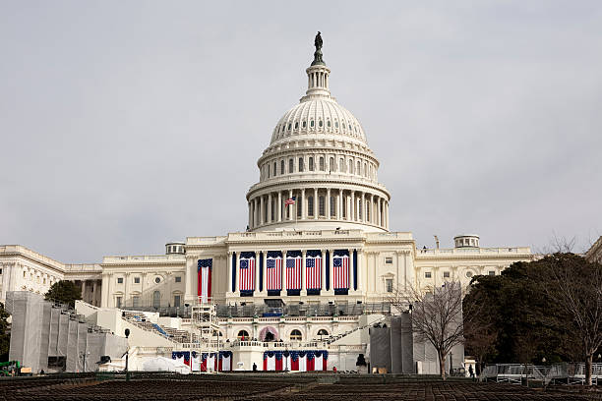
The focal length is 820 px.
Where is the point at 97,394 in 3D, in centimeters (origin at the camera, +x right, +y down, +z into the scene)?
(-763, 730, 3072)

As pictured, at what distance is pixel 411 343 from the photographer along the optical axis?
2854 inches

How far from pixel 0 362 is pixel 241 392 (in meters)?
50.2

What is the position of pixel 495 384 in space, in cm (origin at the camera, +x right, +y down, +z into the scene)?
(1088, 1033, 4578)

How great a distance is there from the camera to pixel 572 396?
99.4ft

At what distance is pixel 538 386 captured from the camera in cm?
4328

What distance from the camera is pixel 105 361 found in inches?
2928

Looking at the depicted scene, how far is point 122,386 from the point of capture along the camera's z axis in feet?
126

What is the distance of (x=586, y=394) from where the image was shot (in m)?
32.8

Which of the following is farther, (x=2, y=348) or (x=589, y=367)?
(x=2, y=348)

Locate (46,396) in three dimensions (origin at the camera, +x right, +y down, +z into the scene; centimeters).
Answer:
(-888, 686, 2856)

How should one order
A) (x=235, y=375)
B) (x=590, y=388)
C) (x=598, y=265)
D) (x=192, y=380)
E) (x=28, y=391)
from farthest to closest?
(x=598, y=265), (x=235, y=375), (x=192, y=380), (x=590, y=388), (x=28, y=391)

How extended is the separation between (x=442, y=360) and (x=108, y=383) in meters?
29.7

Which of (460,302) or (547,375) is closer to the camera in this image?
(547,375)

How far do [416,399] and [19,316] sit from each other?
60.0 metres

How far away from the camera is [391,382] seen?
49.3 meters

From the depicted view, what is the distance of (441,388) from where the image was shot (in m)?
40.7

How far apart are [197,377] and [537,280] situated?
36240 mm

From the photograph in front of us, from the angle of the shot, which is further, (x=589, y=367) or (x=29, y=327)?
(x=29, y=327)

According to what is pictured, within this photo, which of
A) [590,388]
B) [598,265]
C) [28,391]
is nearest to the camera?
[28,391]

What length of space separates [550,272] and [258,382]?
3590 cm

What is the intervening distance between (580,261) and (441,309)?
2028cm

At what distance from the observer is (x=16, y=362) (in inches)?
2906
